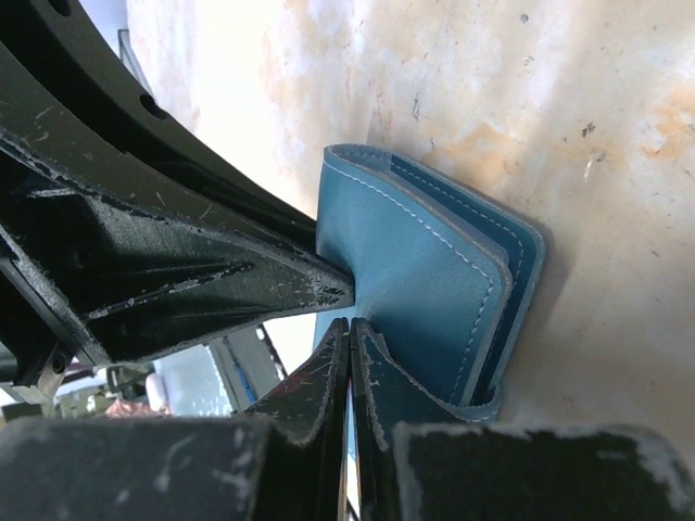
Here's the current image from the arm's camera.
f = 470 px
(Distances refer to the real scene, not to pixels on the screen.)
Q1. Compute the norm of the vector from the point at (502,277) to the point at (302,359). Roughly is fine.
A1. approx. 17 cm

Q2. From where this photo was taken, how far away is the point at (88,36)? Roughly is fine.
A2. approx. 13 cm

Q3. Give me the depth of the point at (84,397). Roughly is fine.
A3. approx. 306 cm

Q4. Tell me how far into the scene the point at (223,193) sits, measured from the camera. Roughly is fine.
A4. approx. 15 cm

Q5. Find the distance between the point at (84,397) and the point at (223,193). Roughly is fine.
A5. approx. 347 cm

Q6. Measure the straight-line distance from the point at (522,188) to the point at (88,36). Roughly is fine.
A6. approx. 12 cm

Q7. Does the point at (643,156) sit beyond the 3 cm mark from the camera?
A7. yes

